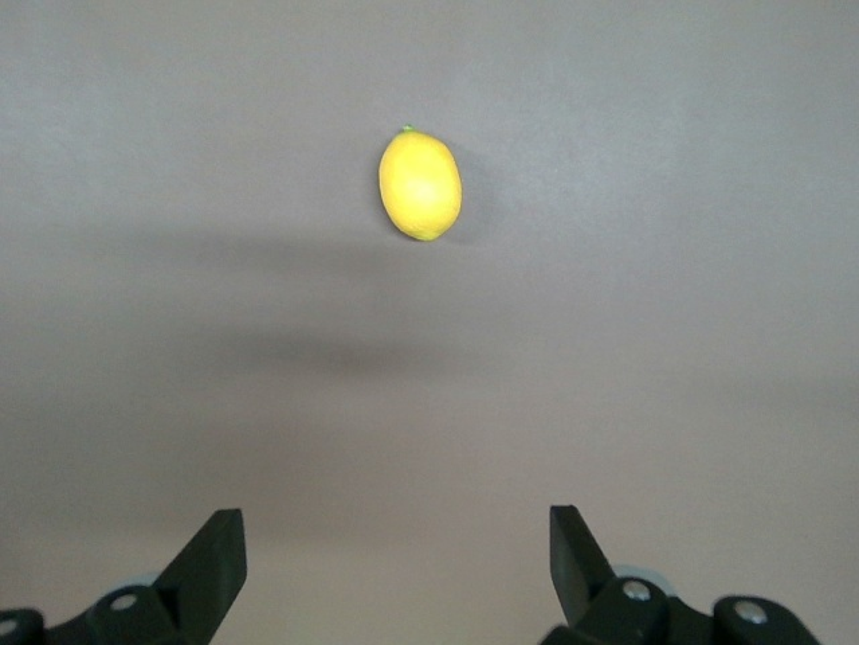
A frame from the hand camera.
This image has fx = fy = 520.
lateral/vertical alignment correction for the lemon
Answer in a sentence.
That's 3 mm to the right and 145 mm up.
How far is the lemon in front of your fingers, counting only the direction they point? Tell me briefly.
240 mm ahead.
